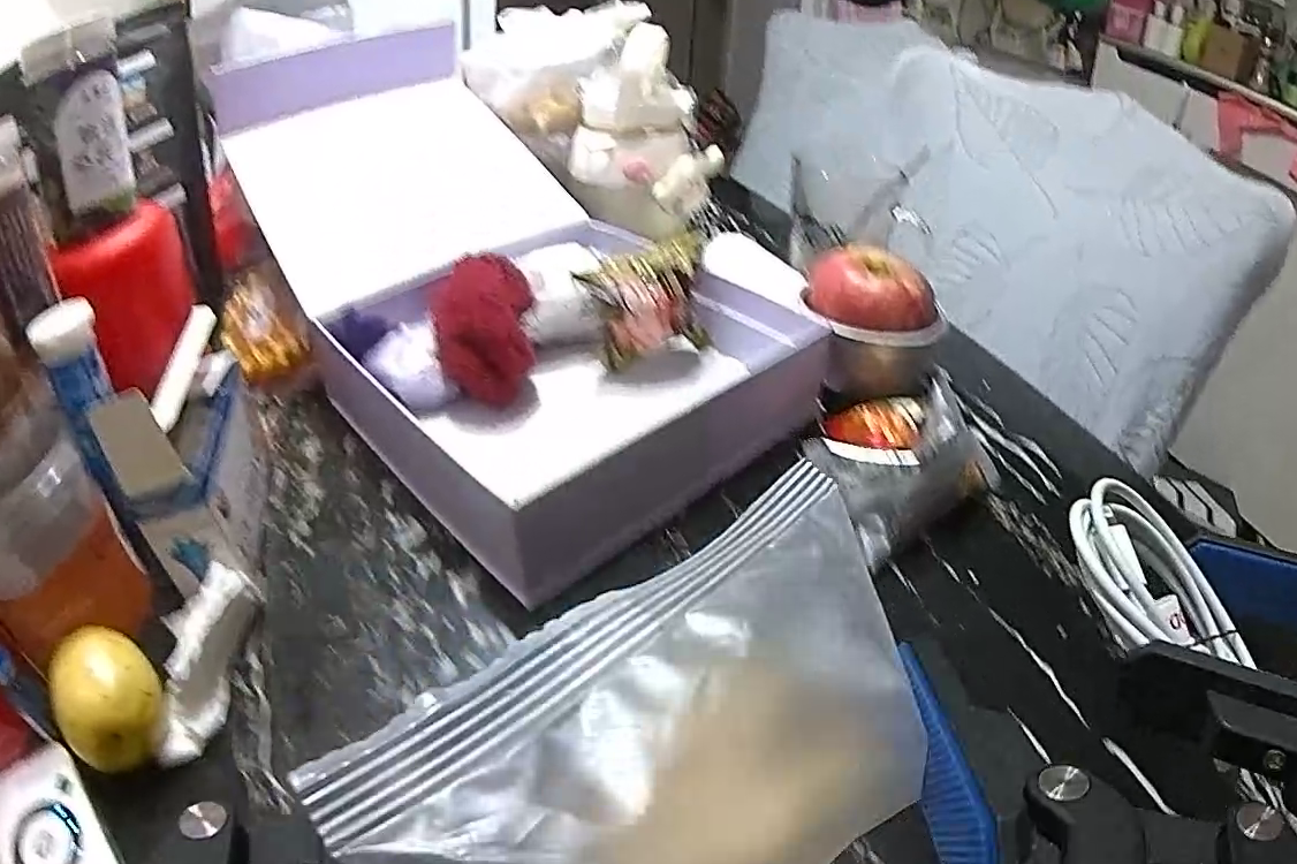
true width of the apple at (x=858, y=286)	3.0in
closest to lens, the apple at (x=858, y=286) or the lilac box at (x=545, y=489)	The lilac box
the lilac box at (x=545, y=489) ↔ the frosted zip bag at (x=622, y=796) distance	8.3in
